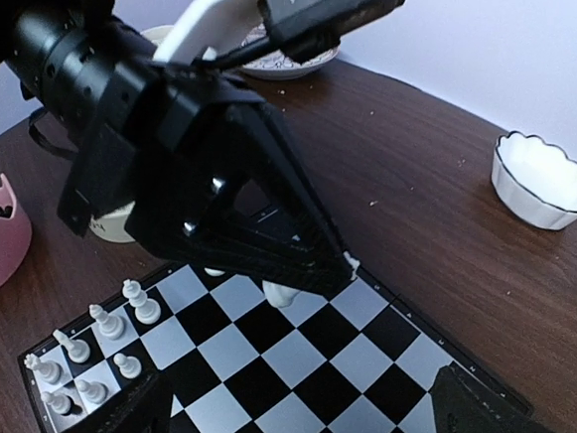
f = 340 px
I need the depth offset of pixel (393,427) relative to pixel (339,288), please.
46 mm

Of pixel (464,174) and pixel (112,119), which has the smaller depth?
pixel (112,119)

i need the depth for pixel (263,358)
211 mm

